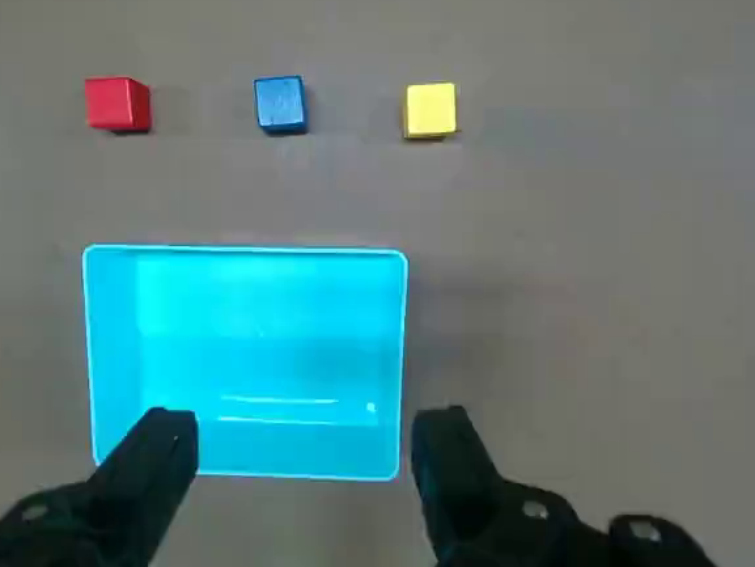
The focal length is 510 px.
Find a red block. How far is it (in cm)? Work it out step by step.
Position in the image: (117, 98)
Edges: (87, 104), (149, 104)
Apparent size = 149 - 87 = 62 px
Real size ≈ 6.3 cm
Depth = focal length * real size / apparent size = 510 * 6.3 / 62 = 51.8 cm
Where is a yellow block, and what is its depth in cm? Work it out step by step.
Position in the image: (431, 102)
Edges: (428, 85), (430, 137)
Apparent size = sqrt((430 - 428)^2 + (137 - 85)^2) = 52 px
Real size ≈ 5.3 cm
Depth = focal length * real size / apparent size = 510 * 5.3 / 52 = 52.0 cm
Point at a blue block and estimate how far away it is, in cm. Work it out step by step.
Position in the image: (279, 94)
Edges: (278, 78), (283, 132)
Apparent size = sqrt((283 - 278)^2 + (132 - 78)^2) = 54 px
Real size ≈ 5.5 cm
Depth = focal length * real size / apparent size = 510 * 5.5 / 54 = 51.9 cm
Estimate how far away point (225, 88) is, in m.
0.57
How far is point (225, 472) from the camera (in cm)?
52.6
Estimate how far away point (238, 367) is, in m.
0.61
